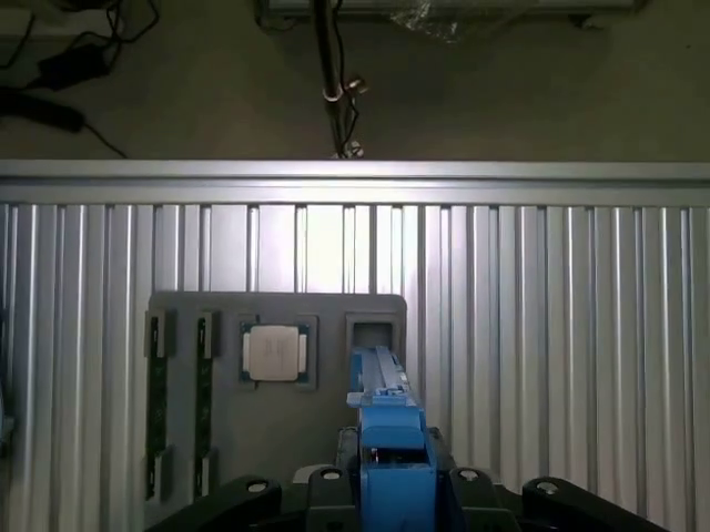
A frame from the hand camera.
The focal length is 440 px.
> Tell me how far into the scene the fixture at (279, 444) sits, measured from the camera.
344 mm, roughly.
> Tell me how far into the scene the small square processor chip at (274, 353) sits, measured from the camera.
334 mm, roughly.
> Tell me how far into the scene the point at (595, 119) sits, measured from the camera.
1185 mm, roughly.
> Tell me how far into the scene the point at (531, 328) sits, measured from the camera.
356 mm, roughly.
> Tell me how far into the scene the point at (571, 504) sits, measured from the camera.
89 mm, roughly.
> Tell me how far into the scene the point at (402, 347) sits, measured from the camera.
349 mm, roughly.
